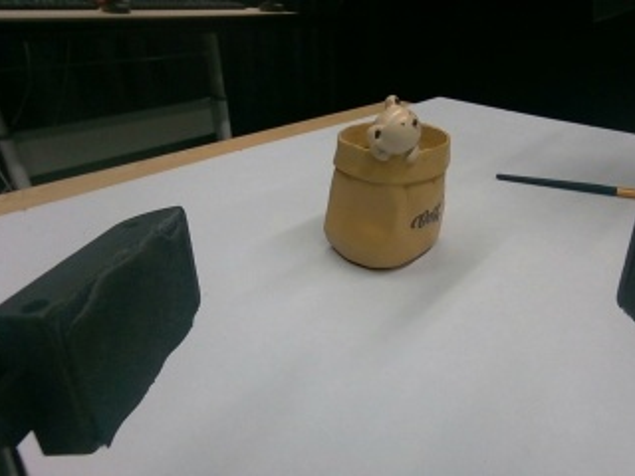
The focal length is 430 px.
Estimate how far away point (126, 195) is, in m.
0.362
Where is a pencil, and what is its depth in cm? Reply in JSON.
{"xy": [578, 185], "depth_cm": 40.8}
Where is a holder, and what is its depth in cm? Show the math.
Pixel: (383, 195)
Edge pixels: (330, 188), (442, 202)
Size in pixels = sqrt((442 - 330)^2 + (202 - 188)^2) = 113 px
True size: about 7.3 cm
Distance from the camera = focal length * true size / size in pixels = 430 * 7.3 / 113 = 27.8 cm
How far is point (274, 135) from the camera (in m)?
0.572
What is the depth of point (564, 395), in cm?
19.5
